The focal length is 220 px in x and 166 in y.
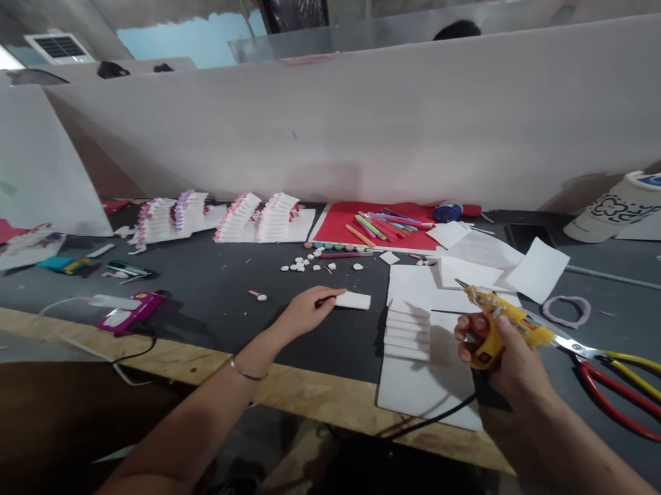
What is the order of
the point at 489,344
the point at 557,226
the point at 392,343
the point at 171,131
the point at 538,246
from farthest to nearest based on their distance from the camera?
the point at 171,131 → the point at 557,226 → the point at 538,246 → the point at 392,343 → the point at 489,344

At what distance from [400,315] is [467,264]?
18.8 cm

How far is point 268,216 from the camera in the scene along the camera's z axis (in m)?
0.604

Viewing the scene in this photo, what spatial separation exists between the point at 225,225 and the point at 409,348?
0.605 metres

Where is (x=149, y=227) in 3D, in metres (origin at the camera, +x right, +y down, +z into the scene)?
(-0.520, -0.076, 0.666)

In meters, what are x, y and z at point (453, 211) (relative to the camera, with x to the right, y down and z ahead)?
(0.303, -0.119, 0.515)

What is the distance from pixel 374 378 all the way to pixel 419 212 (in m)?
0.500

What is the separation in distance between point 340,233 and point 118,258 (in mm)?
613

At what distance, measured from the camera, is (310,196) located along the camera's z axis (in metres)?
0.677

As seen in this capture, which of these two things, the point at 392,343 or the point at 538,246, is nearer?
the point at 392,343

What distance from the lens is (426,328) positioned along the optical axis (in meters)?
0.333

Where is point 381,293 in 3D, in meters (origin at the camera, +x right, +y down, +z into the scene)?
(0.101, 0.119, 0.417)

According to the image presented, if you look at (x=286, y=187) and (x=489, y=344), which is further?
(x=286, y=187)

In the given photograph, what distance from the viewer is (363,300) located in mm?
401

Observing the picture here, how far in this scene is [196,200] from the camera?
0.709 meters

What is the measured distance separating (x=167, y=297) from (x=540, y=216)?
0.942m

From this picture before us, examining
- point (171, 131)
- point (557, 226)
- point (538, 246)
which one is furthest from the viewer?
point (171, 131)

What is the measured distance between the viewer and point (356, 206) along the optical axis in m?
0.642

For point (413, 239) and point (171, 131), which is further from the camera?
point (171, 131)

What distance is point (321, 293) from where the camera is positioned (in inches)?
15.17

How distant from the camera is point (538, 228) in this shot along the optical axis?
1.615 feet

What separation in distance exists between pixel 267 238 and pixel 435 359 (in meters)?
0.493

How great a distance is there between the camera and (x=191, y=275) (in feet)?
1.767
